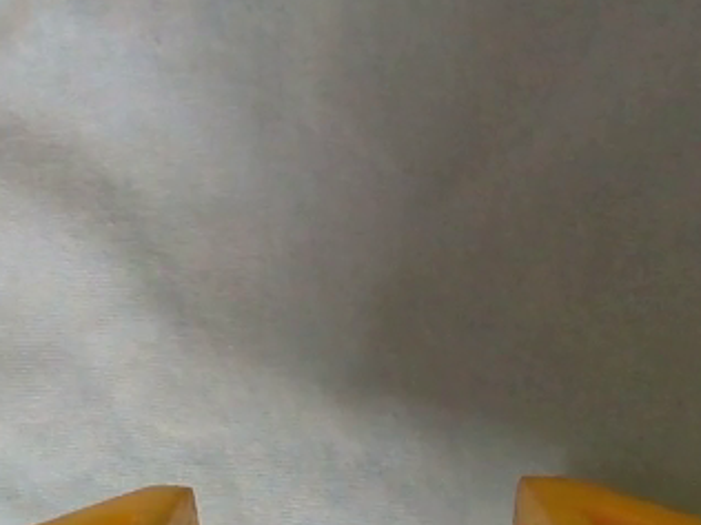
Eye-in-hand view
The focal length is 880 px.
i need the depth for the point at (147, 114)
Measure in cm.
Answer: Approximately 12.2cm.
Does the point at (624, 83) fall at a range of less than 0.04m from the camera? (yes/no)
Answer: No.
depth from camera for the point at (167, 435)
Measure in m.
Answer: Approximately 0.129m.
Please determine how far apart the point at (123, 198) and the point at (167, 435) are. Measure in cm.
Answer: Approximately 3.5cm.
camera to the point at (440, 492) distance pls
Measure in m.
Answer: Approximately 0.109m.
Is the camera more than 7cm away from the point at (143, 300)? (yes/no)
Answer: Yes.
